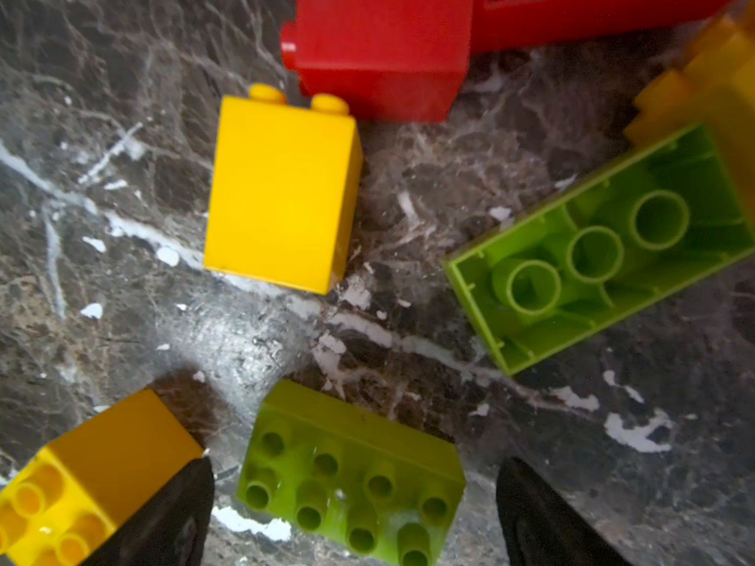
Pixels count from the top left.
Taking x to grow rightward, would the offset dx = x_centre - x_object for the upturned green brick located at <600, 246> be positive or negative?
negative
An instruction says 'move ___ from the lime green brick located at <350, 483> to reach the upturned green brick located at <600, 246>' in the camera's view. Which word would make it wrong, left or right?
left
